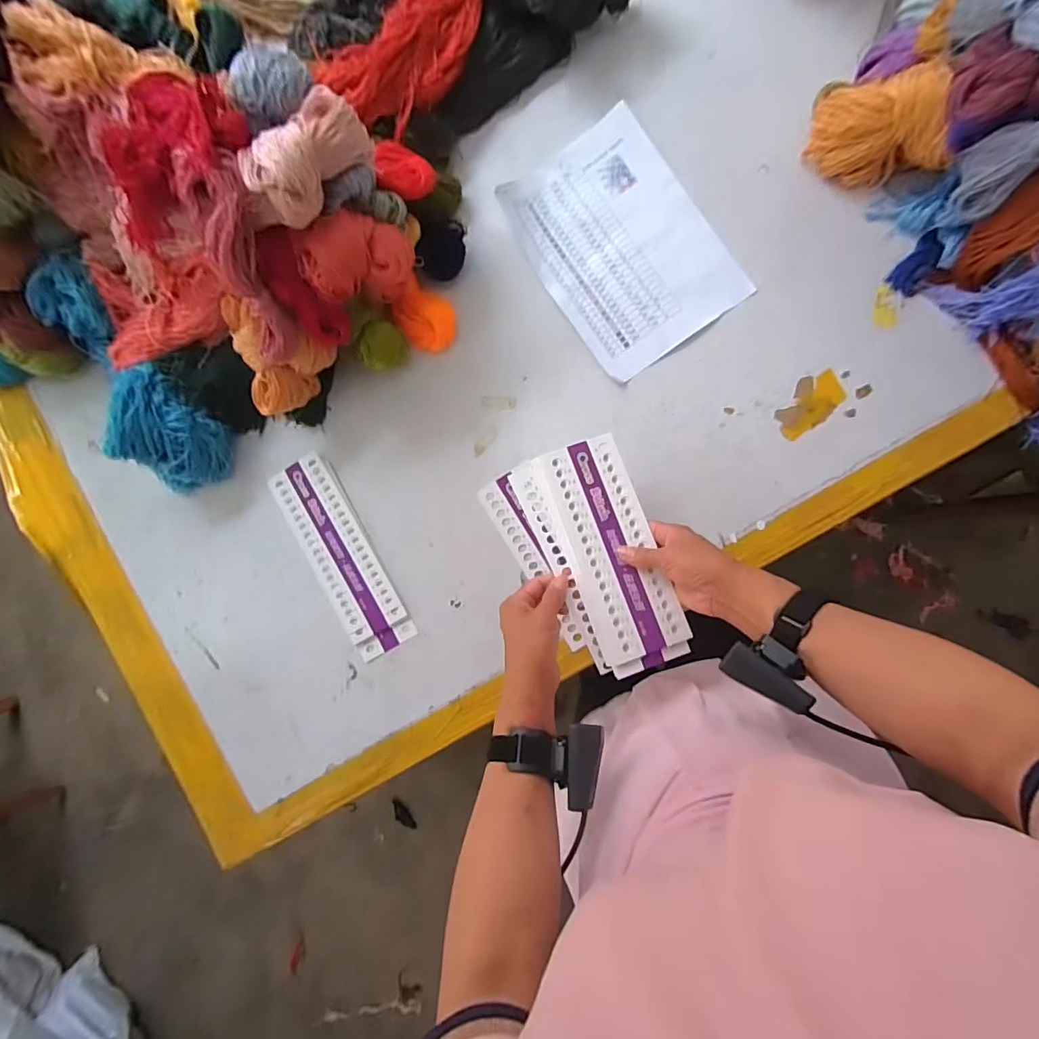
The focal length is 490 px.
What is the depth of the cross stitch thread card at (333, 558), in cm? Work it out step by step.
Edges: (292, 463), (392, 652)
Actual span ≈ 28.4 cm
Span in the image = √((392 − 292)² + (652 − 463)²) = 214 px
Depth = focal length × actual span / span in the image = 490 × 28.4 / 214 = 65.0 cm
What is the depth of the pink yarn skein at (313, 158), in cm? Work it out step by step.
Edges: (250, 210), (357, 114)
Actual span ≈ 13.7 cm
Span in the image = √((357 − 250)² + (210 − 114)²) = 144 px
Depth = focal length × actual span / span in the image = 490 × 13.7 / 144 = 46.6 cm
